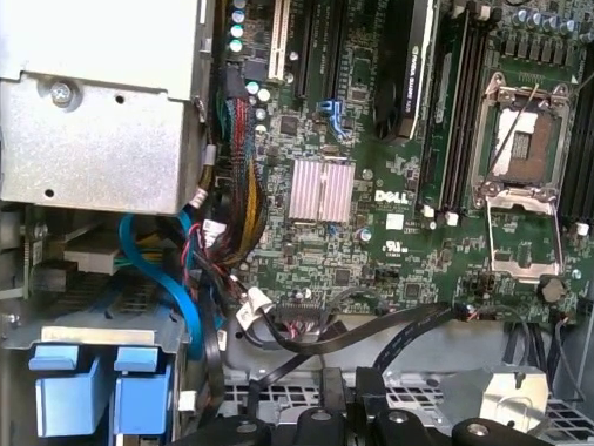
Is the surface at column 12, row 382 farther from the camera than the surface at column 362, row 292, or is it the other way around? Looks like the surface at column 362, row 292.
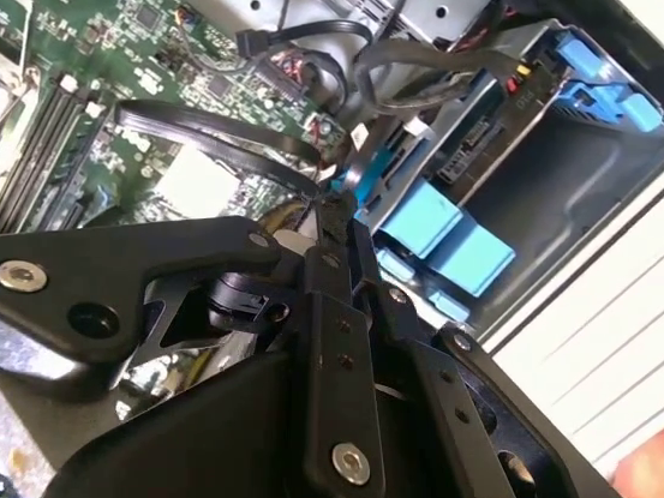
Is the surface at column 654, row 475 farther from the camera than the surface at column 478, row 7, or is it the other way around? Looks like the surface at column 654, row 475.
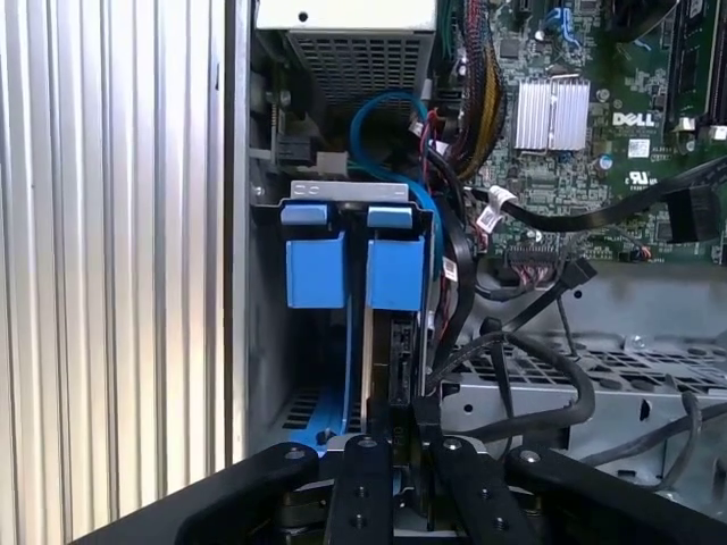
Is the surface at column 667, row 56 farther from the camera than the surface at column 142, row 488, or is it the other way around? Looks like the surface at column 142, row 488.
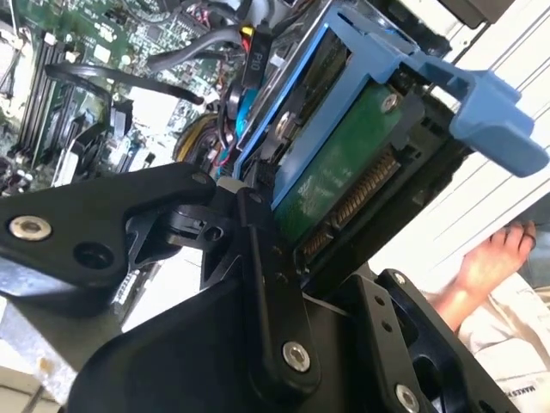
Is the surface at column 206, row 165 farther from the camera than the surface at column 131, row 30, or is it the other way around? Looks like the surface at column 206, row 165.
